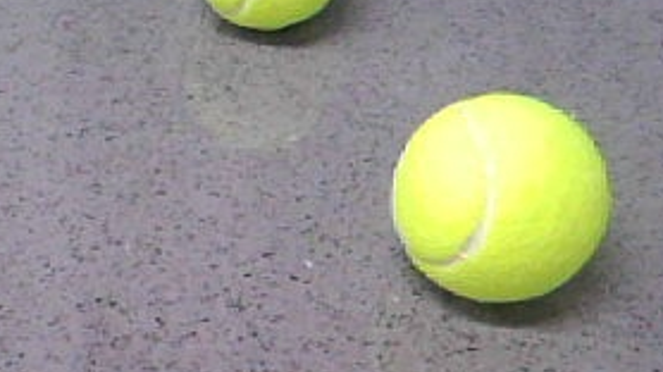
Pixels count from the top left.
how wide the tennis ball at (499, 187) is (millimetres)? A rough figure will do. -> roughly 66 millimetres
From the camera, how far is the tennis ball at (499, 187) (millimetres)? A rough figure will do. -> roughly 352 millimetres
